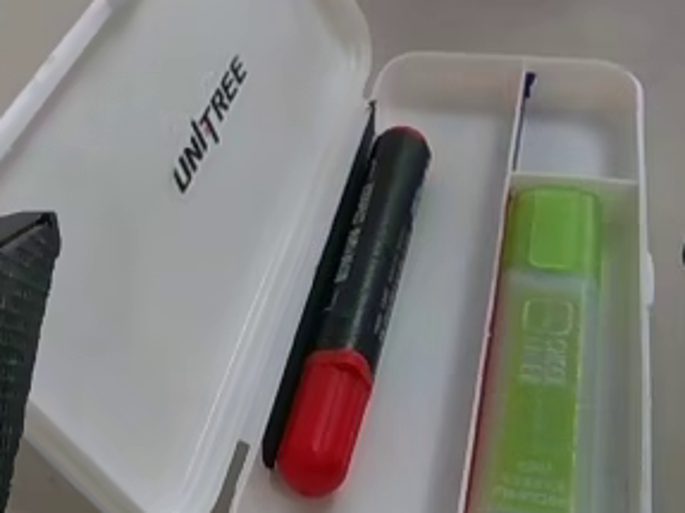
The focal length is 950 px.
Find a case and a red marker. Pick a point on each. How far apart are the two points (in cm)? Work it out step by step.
Case: pixel (187, 127), depth ≈ 23.6 cm
Red marker: pixel (316, 454), depth ≈ 22.1 cm
Offset in the image plane ≈ 8.4 cm
Depth offset = 23.6 - 22.1 = 1.5 cm
Straight-line distance = sqrt(offset in the image plane^2 + depth offset^2) = sqrt(8.4^2 + 1.5^2) = 8.5 cm
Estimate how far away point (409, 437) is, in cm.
23.3
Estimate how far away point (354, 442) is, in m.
0.231
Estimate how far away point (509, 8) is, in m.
0.378
